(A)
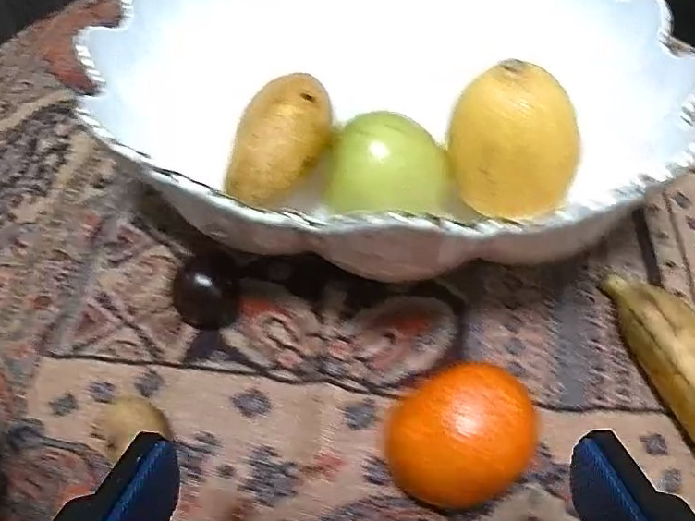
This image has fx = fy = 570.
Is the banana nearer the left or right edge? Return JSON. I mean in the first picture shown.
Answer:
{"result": "right"}
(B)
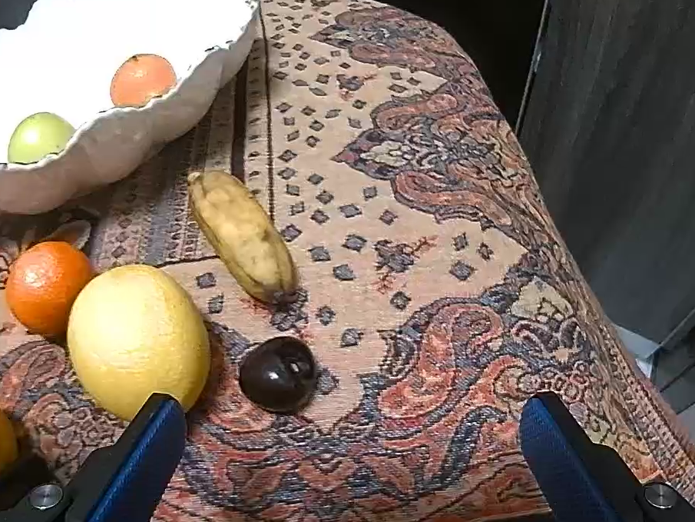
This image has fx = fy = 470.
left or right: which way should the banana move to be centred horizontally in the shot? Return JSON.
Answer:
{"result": "right"}
